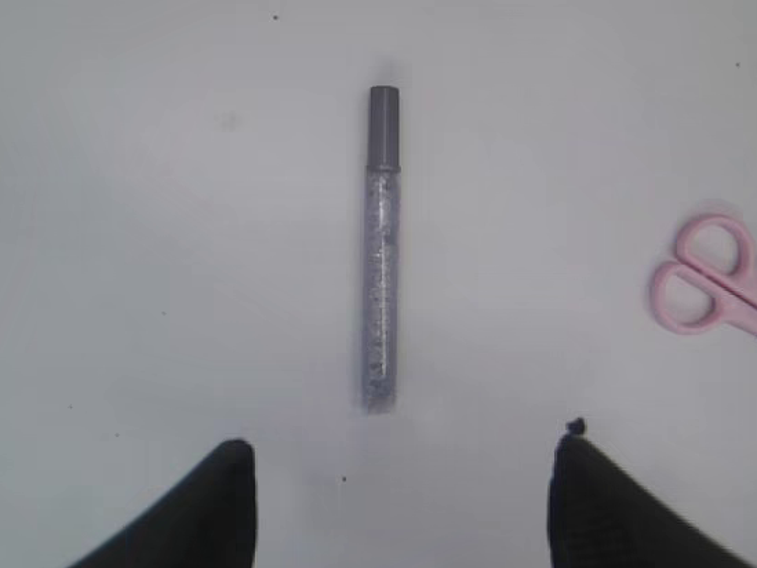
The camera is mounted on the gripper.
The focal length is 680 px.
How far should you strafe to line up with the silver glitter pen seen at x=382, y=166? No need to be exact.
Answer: Left by 7 mm.
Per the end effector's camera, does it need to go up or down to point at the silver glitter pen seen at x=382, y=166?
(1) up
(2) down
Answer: (1)
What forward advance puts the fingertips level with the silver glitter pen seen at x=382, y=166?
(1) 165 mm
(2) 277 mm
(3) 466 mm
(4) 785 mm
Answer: (1)
